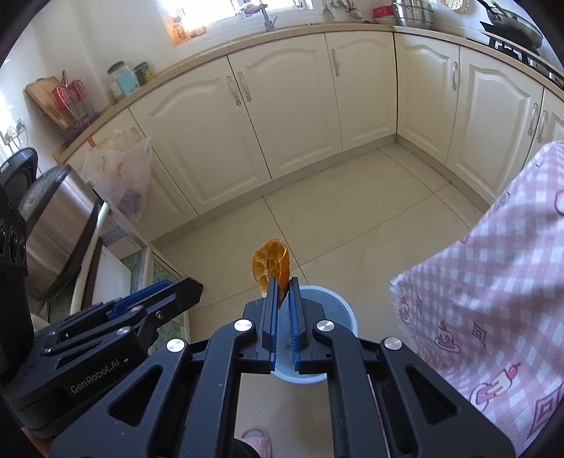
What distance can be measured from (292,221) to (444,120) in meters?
0.935

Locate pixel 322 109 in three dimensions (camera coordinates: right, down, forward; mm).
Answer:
(197, -566, 906)

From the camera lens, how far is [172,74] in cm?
57.3

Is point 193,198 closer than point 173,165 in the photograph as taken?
No

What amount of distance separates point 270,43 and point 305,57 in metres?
0.164

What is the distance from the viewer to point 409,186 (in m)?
0.965

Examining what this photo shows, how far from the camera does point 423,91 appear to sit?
75.3cm

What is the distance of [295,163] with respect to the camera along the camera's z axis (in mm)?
1088

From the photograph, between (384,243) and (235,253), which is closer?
(384,243)

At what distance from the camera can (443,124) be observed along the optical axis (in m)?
0.754

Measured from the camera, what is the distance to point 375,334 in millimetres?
625

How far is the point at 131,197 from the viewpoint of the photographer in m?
0.716

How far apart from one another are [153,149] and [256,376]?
0.968 metres

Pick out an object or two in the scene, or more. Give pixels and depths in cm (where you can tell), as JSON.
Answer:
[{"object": "light blue bin", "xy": [338, 307], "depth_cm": 49.7}, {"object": "pink checked tablecloth", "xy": [494, 281]}, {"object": "pink slipper", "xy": [257, 438]}]

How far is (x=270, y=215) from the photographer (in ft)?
3.519

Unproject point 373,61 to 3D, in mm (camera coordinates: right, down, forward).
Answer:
(457, -828, 762)

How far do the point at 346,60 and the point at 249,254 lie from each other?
100.8cm

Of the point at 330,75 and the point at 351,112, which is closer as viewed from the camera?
the point at 330,75
